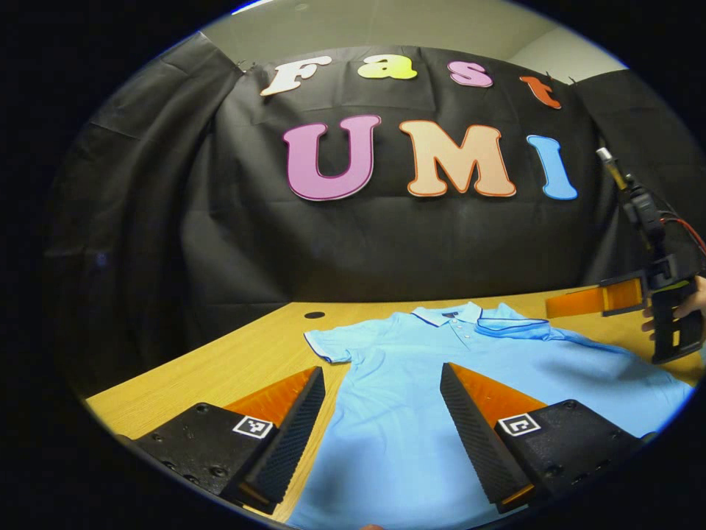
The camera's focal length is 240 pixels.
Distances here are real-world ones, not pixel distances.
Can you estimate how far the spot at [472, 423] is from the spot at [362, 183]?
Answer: It's about 65.0 cm.
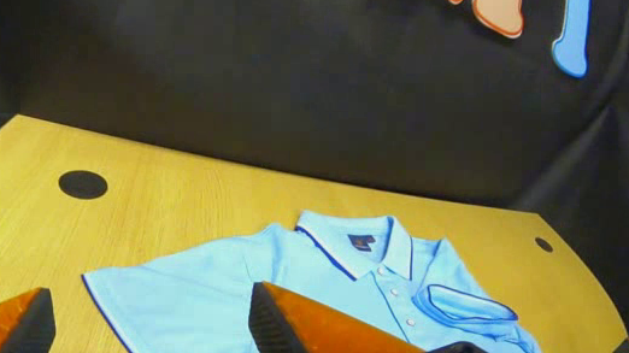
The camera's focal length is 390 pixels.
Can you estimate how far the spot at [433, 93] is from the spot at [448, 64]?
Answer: It's about 5.5 cm.
